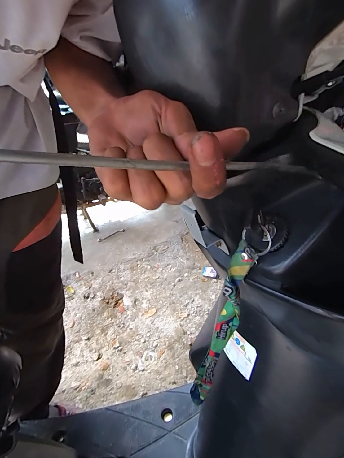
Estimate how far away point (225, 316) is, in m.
0.268
